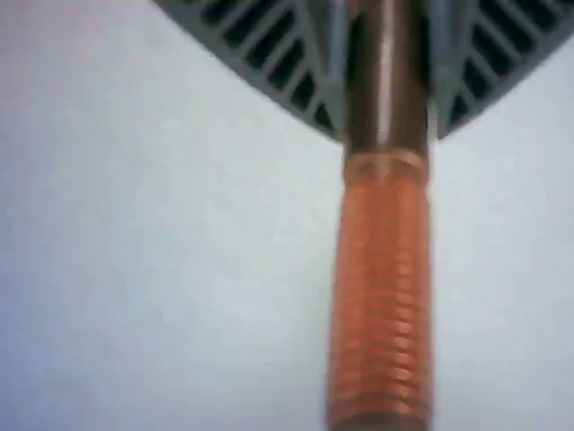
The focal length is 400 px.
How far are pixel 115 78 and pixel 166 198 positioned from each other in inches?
1.97

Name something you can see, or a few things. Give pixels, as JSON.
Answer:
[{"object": "bolt", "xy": [381, 296]}]

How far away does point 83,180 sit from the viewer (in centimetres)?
16.5

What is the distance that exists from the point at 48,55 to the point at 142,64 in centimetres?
3.3

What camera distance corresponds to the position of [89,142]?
15.9cm

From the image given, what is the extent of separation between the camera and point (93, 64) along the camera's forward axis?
0.487ft

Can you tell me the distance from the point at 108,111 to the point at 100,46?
2.3 cm

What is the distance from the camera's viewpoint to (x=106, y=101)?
0.505 ft

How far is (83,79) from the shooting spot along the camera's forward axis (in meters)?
0.150

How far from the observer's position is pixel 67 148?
160 mm

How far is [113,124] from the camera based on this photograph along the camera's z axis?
0.158 m

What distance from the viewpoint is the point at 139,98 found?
15.5cm

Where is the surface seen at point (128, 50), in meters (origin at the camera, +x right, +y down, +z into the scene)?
(-0.057, -0.060, 0.148)

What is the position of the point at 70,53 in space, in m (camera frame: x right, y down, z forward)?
(-0.078, -0.058, 0.146)

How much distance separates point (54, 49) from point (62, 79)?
1.0 cm
